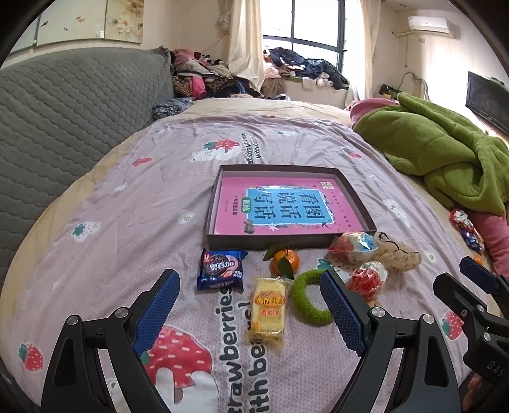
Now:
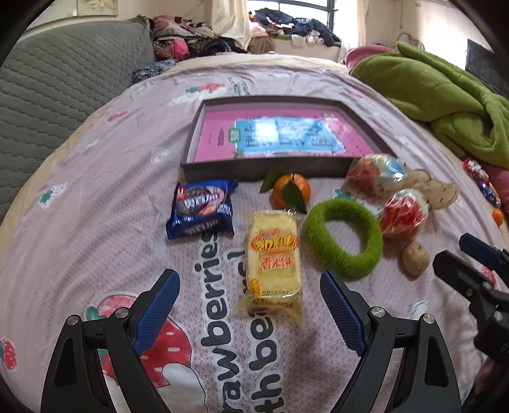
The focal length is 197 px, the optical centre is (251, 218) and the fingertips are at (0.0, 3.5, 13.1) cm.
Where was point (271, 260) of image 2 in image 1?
[267, 311]
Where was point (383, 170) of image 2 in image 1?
[356, 246]
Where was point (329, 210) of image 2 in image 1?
[310, 278]
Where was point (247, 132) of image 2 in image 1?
[256, 202]
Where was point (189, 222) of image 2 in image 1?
[213, 281]
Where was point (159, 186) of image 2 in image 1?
[187, 246]
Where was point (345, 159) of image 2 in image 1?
[330, 234]
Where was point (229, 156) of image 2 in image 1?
[241, 227]
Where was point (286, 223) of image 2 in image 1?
[278, 287]
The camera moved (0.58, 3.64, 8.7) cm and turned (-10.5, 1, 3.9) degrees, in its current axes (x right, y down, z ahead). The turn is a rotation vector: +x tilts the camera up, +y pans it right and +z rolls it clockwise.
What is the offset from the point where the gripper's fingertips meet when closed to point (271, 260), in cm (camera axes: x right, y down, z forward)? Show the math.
Same point in image 1: (267, 311)
Lens distortion: small
With the camera's turn undone = (267, 311) rotated by (10.5, -1, -3.9) degrees = (267, 269)
Parallax in y = 269 − 260 = 9 px, too small to triangulate
Depth by eye ≈ 13.7 cm
Right of the camera = (x − centre x) × depth / focal length = (271 − 251) × 13.7 / 197 = 1.4 cm
Down from the camera = (y − centre y) × depth / focal length = (260 − 218) × 13.7 / 197 = 2.9 cm
Offset = (right, down, depth) − fingertips = (1.4, 2.9, 13.7) − (0.0, 3.5, 13.1) = (1.4, -0.6, 0.6) cm
Between the fingers? maybe
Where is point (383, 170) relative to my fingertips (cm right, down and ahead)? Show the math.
Same point in image 1: (356, 246)
Lens distortion: too large to triangulate
Depth by eye ≈ 17.6 cm
Right of the camera ≈ 14.4 cm
Down from the camera ≈ -5.2 cm
Offset = (right, down, depth) − fingertips = (14.4, -5.2, 17.6) − (0.0, 3.5, 13.1) = (14.4, -8.7, 4.5) cm
Between the fingers? no
